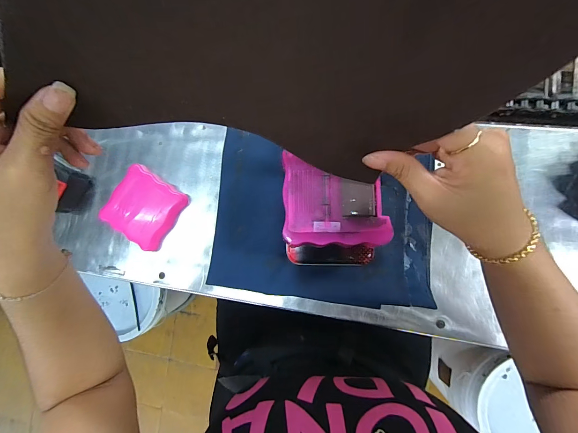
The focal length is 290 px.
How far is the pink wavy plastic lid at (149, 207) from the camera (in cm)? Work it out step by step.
Edge pixels: (114, 188), (173, 227)
Physical size ≈ 11.2 cm
Size in the image = √((173 − 114)² + (227 − 188)²) = 71 px
Distance from the camera = focal length × physical size ÷ size in the image = 290 × 11.2 ÷ 71 = 45.7 cm
